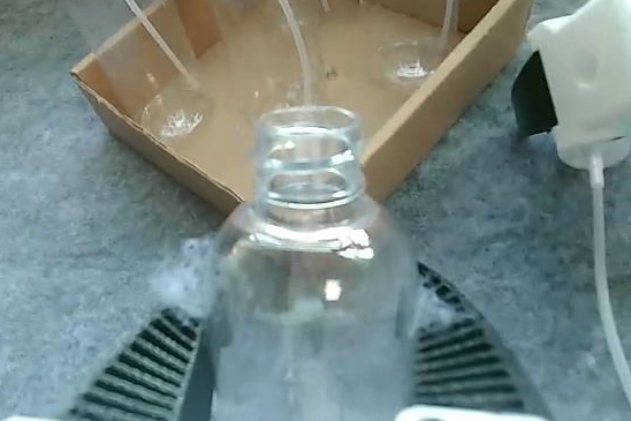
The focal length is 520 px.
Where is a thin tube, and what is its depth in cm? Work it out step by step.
Location: (597, 160)
Endpoints: (590, 160), (620, 384)
Apparent size = sqrt((620 - 590)^2 + (384 - 160)^2) = 226 px
Physical size ≈ 8.0 cm
Depth = focal length * physical size / apparent size = 520 * 8.0 / 226 = 18.4 cm
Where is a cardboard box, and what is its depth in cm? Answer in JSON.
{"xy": [404, 122], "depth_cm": 18.3}
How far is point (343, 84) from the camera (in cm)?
25.7
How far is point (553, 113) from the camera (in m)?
0.18
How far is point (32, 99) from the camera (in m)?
0.32
